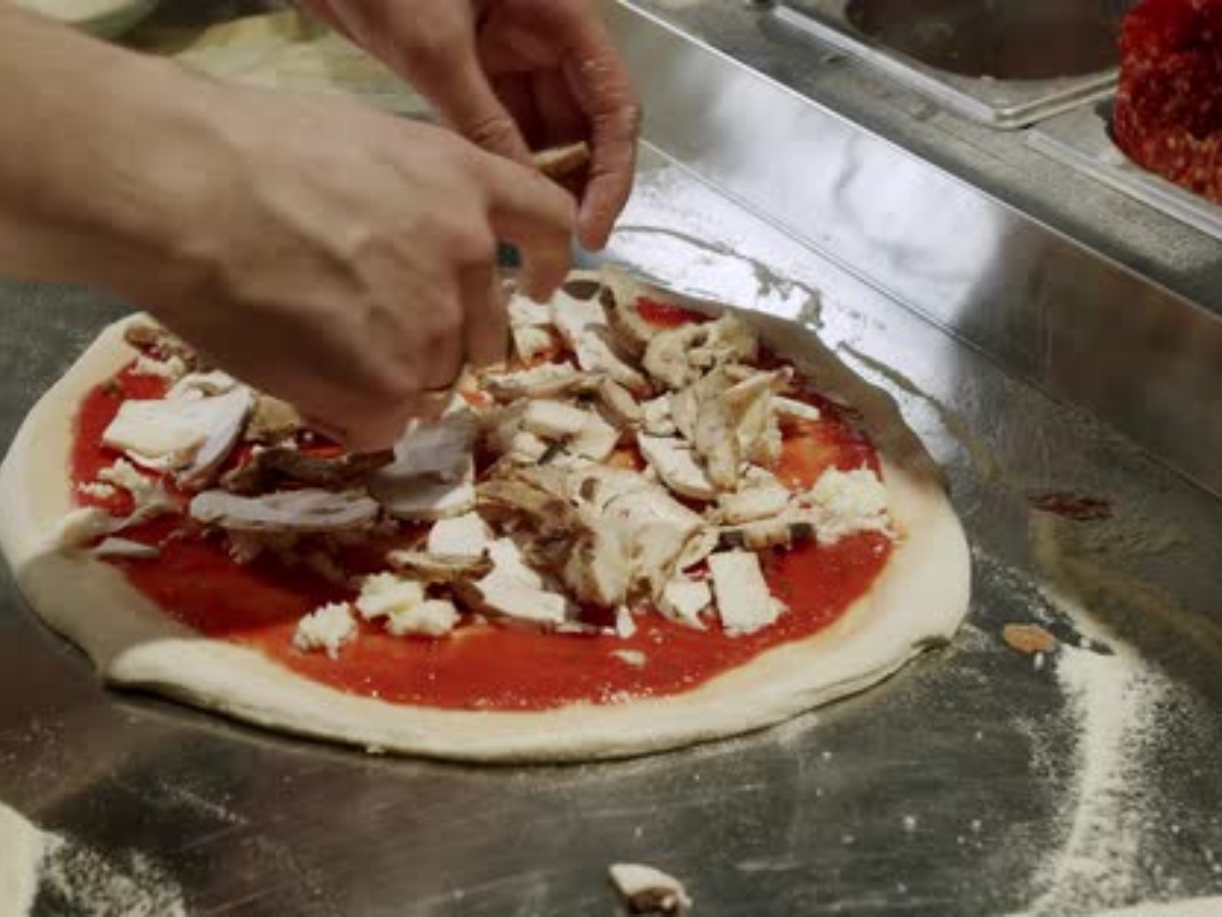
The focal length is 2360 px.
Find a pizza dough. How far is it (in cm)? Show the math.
Position in the image: (418, 730)
Edges: (22, 589), (964, 606)
Apparent span = sqrt((964 - 22)^2 + (606 - 589)^2) = 942 px
Actual span: about 30.0 cm
Depth = focal length * actual span / apparent span = 2360 * 30.0 / 942 = 75.2 cm
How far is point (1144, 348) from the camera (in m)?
0.85
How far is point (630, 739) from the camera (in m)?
0.72
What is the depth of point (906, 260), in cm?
93.7
